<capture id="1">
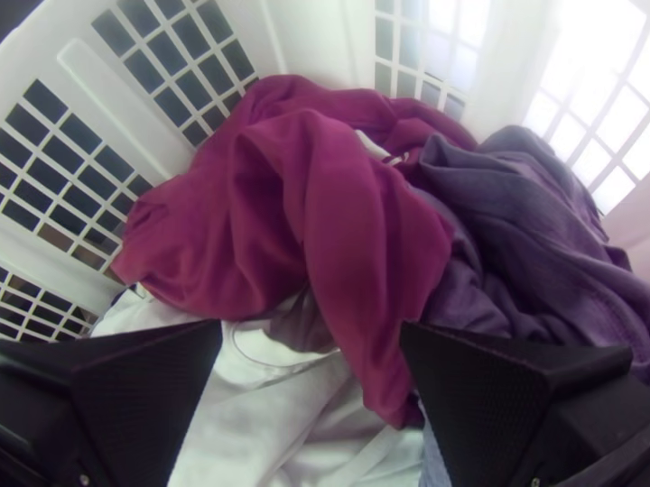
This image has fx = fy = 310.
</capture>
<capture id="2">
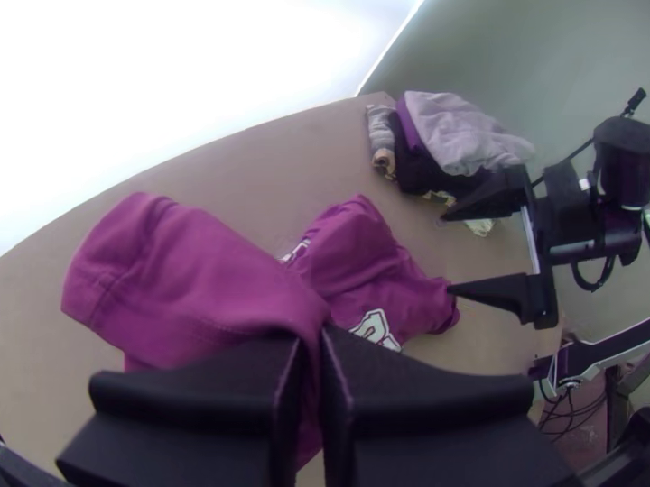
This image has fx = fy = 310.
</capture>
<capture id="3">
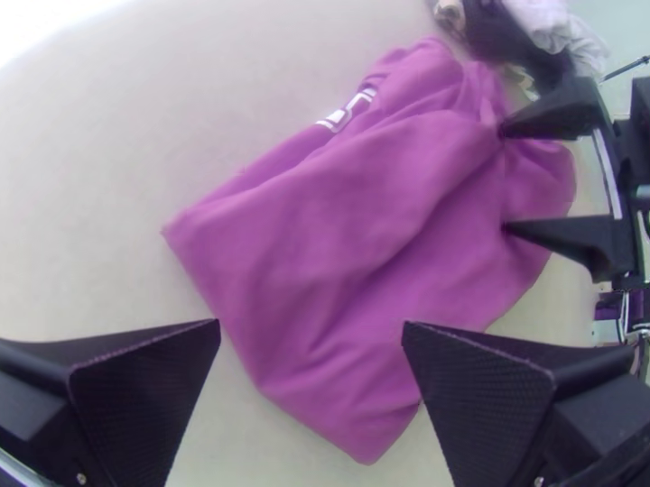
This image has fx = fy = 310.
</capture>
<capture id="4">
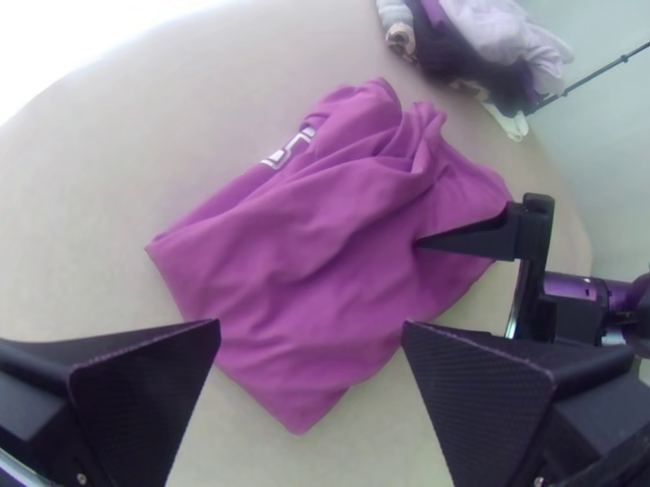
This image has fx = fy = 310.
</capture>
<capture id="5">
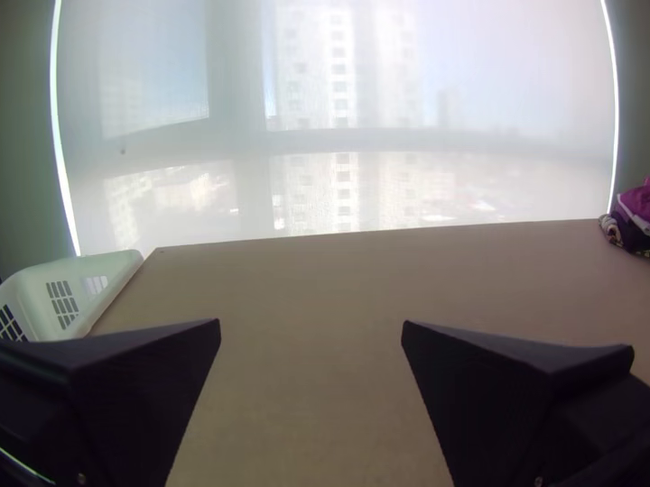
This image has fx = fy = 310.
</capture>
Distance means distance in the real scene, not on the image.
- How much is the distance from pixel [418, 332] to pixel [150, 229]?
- The estimated distance from pixel [150, 229] to pixel [418, 332] is 80.6 centimeters.
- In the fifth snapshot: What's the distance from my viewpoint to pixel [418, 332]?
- Pixel [418, 332] lies at roughly 9.6 centimeters from the camera.
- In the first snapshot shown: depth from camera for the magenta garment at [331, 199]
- The magenta garment at [331, 199] appears at a camera distance of 12.8 centimeters.
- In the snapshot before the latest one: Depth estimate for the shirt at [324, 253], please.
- The distance from the camera to the shirt at [324, 253] is 20.2 centimeters.
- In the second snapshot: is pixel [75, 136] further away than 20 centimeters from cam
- Yes
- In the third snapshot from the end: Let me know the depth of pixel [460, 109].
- Seen from the camera, pixel [460, 109] lies at a depth of 16.9 centimeters.
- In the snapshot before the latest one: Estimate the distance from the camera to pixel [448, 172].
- The distance from the camera to pixel [448, 172] is 27.1 centimeters.
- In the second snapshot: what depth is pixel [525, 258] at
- In camera coordinates, pixel [525, 258] has a depth of 63.9 centimeters.
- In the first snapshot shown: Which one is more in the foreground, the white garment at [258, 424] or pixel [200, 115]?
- Of the two, the white garment at [258, 424] and pixel [200, 115], the one nearest the camera is the white garment at [258, 424].
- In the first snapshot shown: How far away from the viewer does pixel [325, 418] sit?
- From the lens, pixel [325, 418] is about 15.9 centimeters away.
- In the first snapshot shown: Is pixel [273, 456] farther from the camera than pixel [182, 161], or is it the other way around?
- Comparing pixel [273, 456] with pixel [182, 161], the object at greater depth is pixel [182, 161].
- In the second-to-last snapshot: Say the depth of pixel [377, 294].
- The estimated depth of pixel [377, 294] from the camera is 21.6 centimeters.
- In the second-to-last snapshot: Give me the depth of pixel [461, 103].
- Pixel [461, 103] has a depth from the camera of 38.1 centimeters.
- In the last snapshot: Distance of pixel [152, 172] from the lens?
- From where the picture was taken, pixel [152, 172] is about 68.3 centimeters away.
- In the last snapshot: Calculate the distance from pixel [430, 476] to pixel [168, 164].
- Between pixel [430, 476] and pixel [168, 164], the distance is 78.1 centimeters.
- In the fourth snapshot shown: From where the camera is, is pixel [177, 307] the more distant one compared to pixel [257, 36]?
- No
